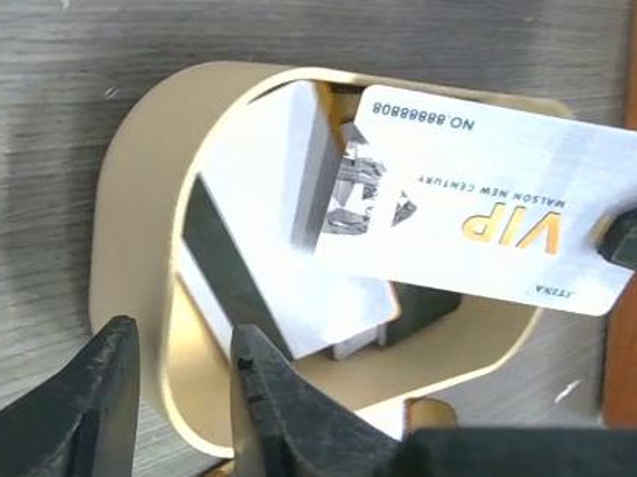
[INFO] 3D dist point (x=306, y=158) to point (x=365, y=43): 7 centimeters
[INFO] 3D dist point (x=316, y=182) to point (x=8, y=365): 10 centimeters
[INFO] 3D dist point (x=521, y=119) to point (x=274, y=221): 7 centimeters
